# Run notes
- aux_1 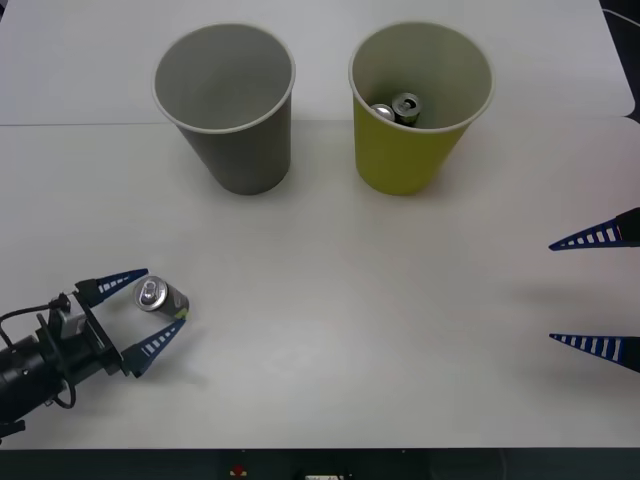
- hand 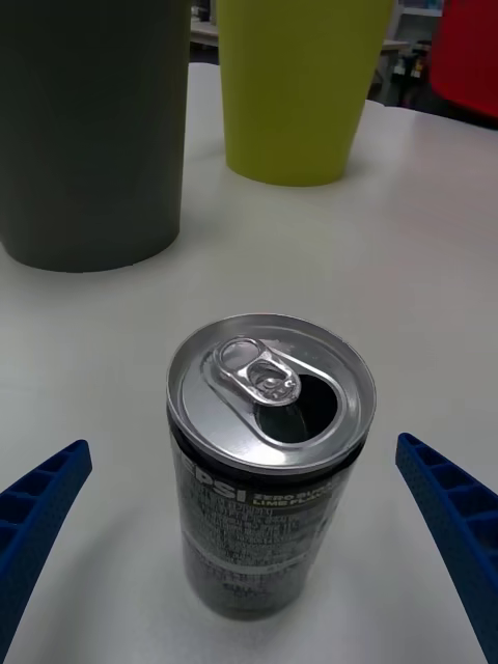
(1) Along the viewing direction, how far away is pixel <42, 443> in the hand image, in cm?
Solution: Pixel <42, 443> in the hand image appears at a camera distance of 20.0 centimetres.
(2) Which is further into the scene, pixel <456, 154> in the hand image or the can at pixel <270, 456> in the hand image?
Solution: From the camera's viewpoint, the farther of pixel <456, 154> in the hand image and the can at pixel <270, 456> in the hand image is pixel <456, 154> in the hand image.
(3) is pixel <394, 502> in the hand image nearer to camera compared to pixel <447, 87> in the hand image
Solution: yes
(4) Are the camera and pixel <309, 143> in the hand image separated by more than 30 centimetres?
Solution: yes
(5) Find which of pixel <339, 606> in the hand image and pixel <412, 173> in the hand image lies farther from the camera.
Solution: Of pixel <339, 606> in the hand image and pixel <412, 173> in the hand image, the one farther from the camera is pixel <412, 173> in the hand image.
